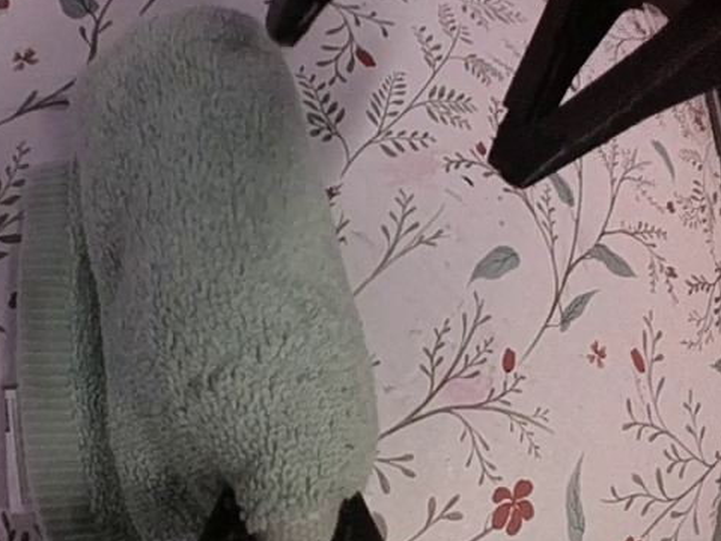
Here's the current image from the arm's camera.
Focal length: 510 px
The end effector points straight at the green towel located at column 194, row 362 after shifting 2 centimeters left and 3 centimeters up.
